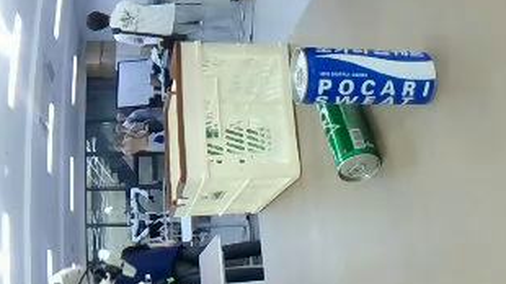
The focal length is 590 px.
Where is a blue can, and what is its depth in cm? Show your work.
Position in the image: (364, 79)
Endpoints: (294, 75), (436, 78)
Apparent size = √((436 − 294)² + (78 − 75)²) = 142 px
True size ≈ 13.5 cm
Depth = focal length × true size ÷ apparent size = 590 × 13.5 ÷ 142 = 56.1 cm
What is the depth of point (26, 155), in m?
4.86
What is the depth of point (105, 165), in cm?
511.2
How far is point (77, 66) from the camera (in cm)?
549.7
